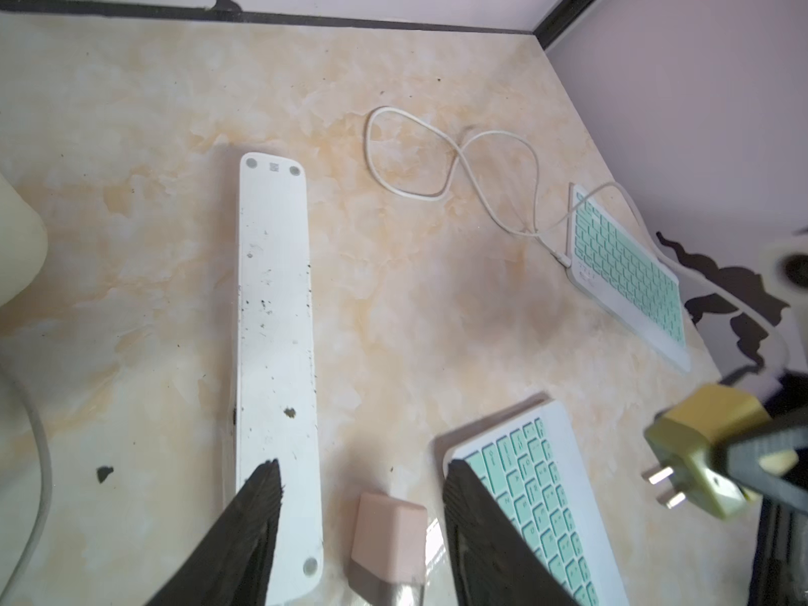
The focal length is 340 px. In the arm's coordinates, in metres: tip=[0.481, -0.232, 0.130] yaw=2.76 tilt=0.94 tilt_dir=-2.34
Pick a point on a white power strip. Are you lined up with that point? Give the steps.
White power strip: at (275, 430)
Spot straight below the gripper: (265, 458)
Gap right in the picture ~ -0.002 m
Gap up in the picture ~ 0.013 m
Picture right, in the arm's axes = (cos(yaw), sin(yaw)) = (cos(2.76), sin(2.76)) = (-0.928, 0.372)
Picture up, in the arm's axes = (-sin(yaw), cos(yaw)) = (-0.372, -0.928)
Move = gap right * picture right + gap up * picture up = -0.002 * (-0.928, 0.372) + 0.013 * (-0.372, -0.928) = (-0.003, -0.013) m
Target = tip + move = (0.481, -0.232) + (-0.003, -0.013) = (0.478, -0.245) m
Length of the move = sqrt((-0.003)**2 + (-0.013)**2) = 0.013 m
Lined up (within 0.02 m)? 0.013 < 0.02, so yes
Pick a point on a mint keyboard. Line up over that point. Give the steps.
Mint keyboard: at (514, 465)
Spot straight below the gripper: (265, 458)
Gap right in the picture ~ 0.194 m
Gap up in the picture ~ -0.011 m
Picture right, in the arm's axes = (cos(yaw), sin(yaw)) = (cos(2.76), sin(2.76)) = (-0.928, 0.372)
Picture up, in the arm's axes = (-sin(yaw), cos(yaw)) = (-0.372, -0.928)
Move = gap right * picture right + gap up * picture up = 0.194 * (-0.928, 0.372) + (-0.011) * (-0.372, -0.928) = (-0.176, 0.082) m
Target = tip + move = (0.481, -0.232) + (-0.176, 0.082) = (0.305, -0.150) m
Length of the move = sqrt((-0.176)**2 + 0.082**2) = 0.194 m
Lined up before the move (within 0.02 m)? 0.194 >= 0.02, so no
